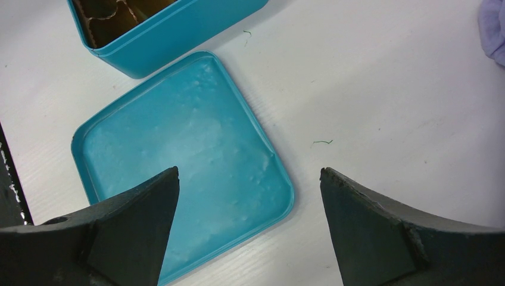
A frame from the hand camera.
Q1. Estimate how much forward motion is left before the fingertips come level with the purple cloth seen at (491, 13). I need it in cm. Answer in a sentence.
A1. The forward distance from the fingertips along the gripper's pointing direction to the purple cloth seen at (491, 13) is 13 centimetres.

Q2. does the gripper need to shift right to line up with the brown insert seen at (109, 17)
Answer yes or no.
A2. No.

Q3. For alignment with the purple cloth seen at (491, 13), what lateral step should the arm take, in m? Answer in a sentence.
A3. To line the gripper up with the purple cloth seen at (491, 13), it needs to move 0.20 metres to the right.

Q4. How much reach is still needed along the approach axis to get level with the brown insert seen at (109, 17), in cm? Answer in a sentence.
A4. Ignoring sideways offset, the brown insert seen at (109, 17) is ahead of the fingertips along the gripper's axis by 17 centimetres.

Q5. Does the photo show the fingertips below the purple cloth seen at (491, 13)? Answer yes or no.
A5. Yes.

